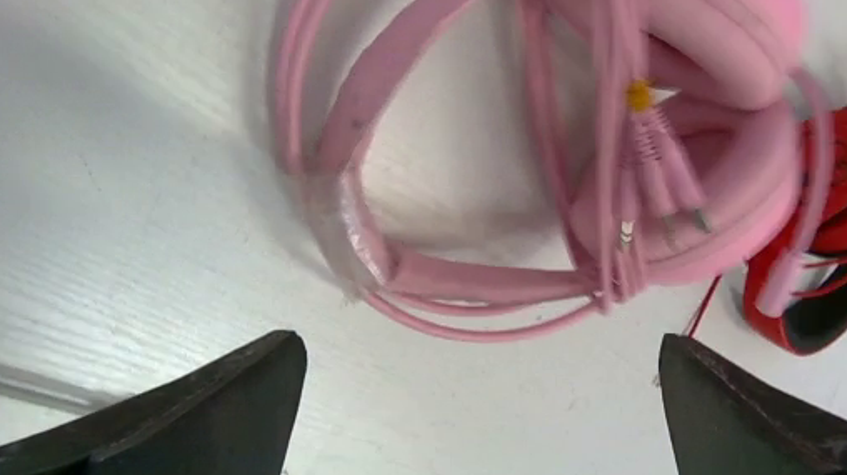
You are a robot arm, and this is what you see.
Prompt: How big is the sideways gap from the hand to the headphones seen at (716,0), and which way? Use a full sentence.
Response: The lateral offset of the headphones seen at (716,0) from the gripper fingertips is 0.08m to the right.

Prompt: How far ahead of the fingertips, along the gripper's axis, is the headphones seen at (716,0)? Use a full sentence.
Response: The fingertips would draw level with the headphones seen at (716,0) after a forward move of 0.14m.

